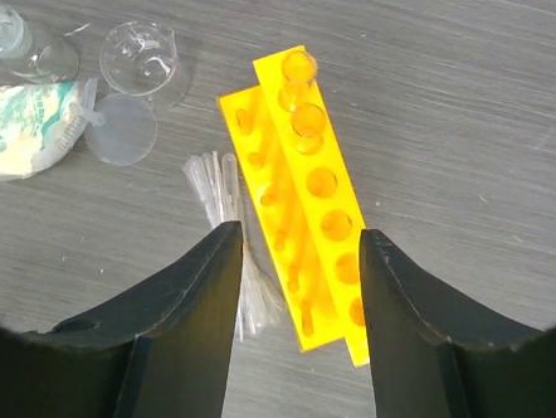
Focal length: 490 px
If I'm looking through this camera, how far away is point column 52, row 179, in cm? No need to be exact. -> 44 cm
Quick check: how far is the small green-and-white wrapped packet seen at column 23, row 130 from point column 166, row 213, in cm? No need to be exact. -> 13 cm
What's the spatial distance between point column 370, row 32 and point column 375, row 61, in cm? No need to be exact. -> 3 cm
